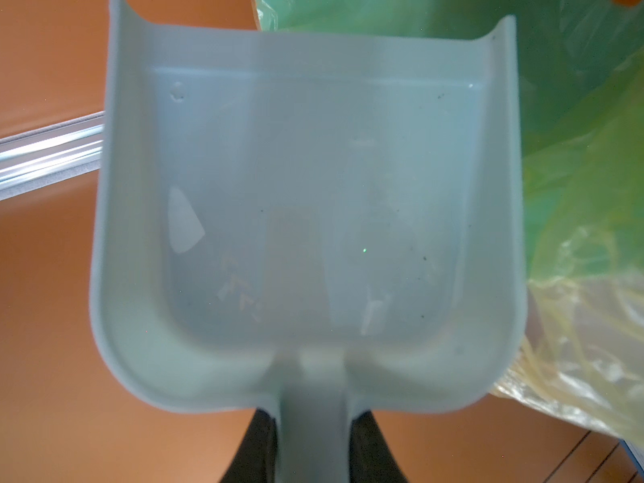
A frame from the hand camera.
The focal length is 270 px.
1. Which is nearest the camera out of the spot at column 2, row 226 and the spot at column 185, row 105?
The spot at column 185, row 105.
2. Is the spot at column 77, row 464 nearer the camera than the spot at column 368, row 125, or is it the reverse?
The spot at column 368, row 125.
3. Tell me the distance between the spot at column 368, row 125 and the spot at column 185, row 105. No need to be exact.
6 cm.
4. How far away from the viewer does the spot at column 221, row 136 sit? No need to be exact.
9 cm.
5. Range to the spot at column 13, row 395? No need to be exact.
28 cm.
